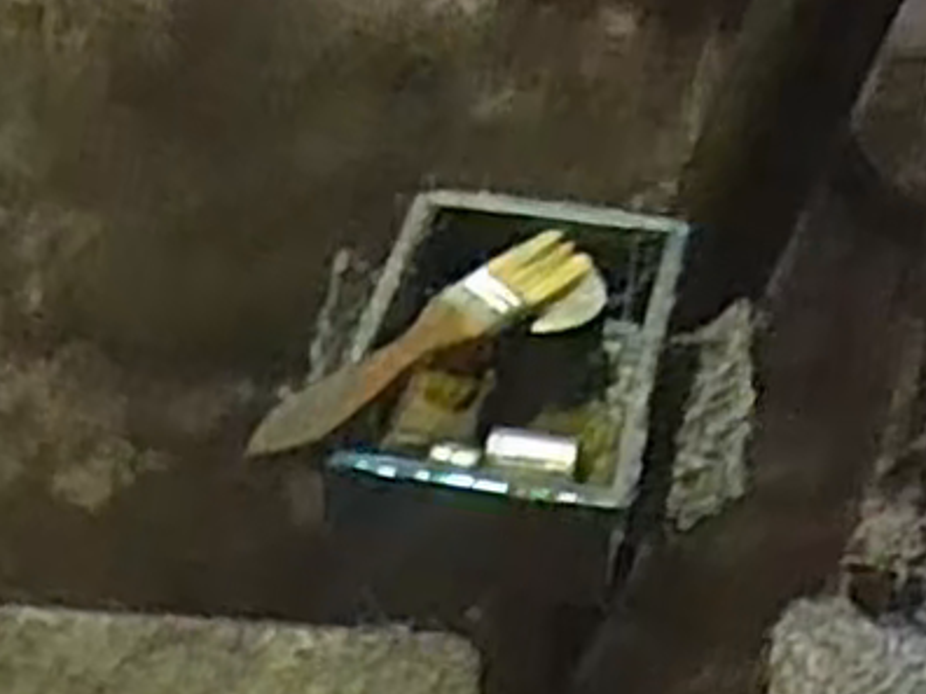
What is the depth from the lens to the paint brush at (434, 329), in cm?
54.1
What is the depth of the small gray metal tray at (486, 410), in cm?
56.8
